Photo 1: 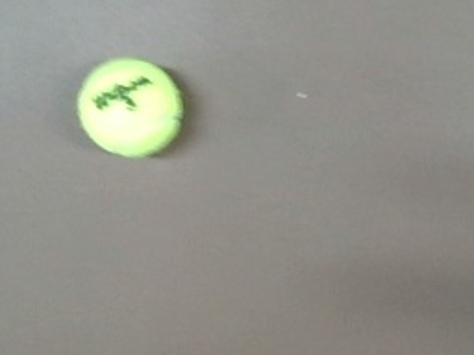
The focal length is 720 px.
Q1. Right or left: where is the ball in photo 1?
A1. left

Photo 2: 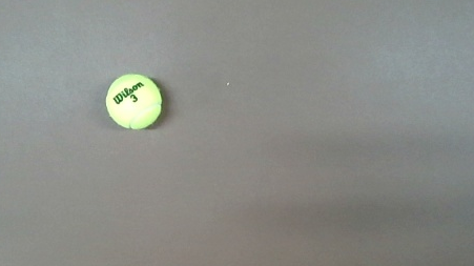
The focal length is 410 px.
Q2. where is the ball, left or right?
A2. left

